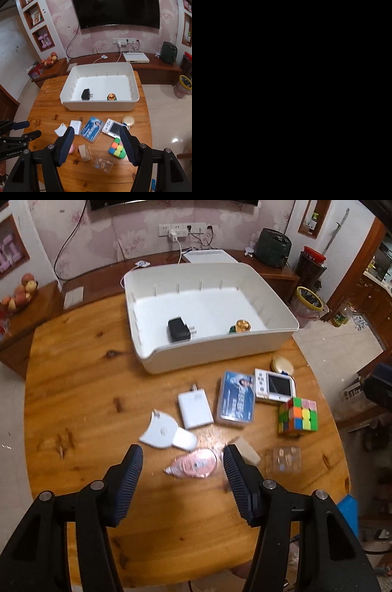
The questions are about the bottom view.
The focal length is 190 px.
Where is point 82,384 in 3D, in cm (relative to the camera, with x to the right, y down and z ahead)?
(-21.1, -2.2, 30.1)

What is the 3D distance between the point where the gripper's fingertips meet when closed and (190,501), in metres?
0.172

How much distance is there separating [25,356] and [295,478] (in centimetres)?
128.1

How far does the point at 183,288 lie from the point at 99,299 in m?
0.650

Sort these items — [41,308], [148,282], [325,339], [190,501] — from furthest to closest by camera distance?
[325,339] → [41,308] → [148,282] → [190,501]

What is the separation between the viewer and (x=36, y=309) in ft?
1.971

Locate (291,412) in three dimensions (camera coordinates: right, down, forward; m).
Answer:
(0.157, 0.025, 0.273)

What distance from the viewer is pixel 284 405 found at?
0.302m

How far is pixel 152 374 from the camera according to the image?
1.058ft

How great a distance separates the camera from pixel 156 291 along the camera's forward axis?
38.9cm

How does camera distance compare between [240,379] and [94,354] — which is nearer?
[240,379]

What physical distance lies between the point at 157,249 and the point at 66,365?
113.8 cm

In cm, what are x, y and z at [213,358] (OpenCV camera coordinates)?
(3.1, -6.7, 32.4)

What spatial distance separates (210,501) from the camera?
0.829 feet

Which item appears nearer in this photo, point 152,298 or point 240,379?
point 240,379

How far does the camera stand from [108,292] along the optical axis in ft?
2.612

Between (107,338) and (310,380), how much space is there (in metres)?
0.449

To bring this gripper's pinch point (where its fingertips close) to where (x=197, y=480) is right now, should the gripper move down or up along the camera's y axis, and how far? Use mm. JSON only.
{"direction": "down", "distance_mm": 90}

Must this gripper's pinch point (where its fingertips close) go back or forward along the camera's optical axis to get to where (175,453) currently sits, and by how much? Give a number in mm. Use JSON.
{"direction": "forward", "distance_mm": 147}

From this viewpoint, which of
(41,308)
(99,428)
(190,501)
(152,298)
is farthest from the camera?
(41,308)

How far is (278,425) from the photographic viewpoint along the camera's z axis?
310mm

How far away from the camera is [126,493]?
0.245 feet

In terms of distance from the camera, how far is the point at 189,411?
278 millimetres

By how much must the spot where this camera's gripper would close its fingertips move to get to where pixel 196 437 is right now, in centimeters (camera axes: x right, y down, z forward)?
(1.1, 2.4, 14.7)

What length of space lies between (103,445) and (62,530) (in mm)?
243

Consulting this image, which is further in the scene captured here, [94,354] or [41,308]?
[41,308]

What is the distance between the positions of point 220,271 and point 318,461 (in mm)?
476
